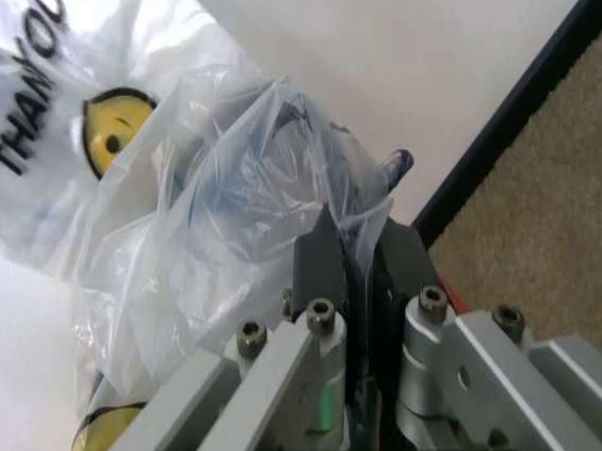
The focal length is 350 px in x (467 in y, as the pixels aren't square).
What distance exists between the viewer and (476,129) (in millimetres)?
442

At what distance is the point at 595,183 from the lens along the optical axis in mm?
376

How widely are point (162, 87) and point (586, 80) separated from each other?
18.86 inches

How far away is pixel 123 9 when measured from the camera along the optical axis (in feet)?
0.807

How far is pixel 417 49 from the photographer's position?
373mm

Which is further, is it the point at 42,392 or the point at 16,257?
the point at 42,392

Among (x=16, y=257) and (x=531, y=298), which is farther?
(x=531, y=298)

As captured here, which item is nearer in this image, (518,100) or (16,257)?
(16,257)

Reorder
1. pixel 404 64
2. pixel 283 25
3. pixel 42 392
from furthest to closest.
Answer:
pixel 42 392 > pixel 404 64 > pixel 283 25

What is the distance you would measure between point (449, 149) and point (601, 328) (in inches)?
8.58

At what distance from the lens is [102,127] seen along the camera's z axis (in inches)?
13.23

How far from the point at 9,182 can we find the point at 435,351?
398mm

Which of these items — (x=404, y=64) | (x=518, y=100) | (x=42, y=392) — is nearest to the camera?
(x=404, y=64)

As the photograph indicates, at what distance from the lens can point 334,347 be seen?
0.086 m

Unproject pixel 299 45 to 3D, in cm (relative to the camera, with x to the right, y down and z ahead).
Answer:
(-0.1, -13.8, 35.0)

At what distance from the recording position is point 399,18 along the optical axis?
35.4cm

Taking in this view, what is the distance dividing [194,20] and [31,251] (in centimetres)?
26.2

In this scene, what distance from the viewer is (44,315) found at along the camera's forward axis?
432 mm

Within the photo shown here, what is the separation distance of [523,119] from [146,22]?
0.448 meters

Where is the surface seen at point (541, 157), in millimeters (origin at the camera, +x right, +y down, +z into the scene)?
(304, -65, 425)

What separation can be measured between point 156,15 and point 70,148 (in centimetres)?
16.5

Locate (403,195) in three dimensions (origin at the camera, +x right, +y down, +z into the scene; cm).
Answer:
(14.0, -3.1, 47.2)

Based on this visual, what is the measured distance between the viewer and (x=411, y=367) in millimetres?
93
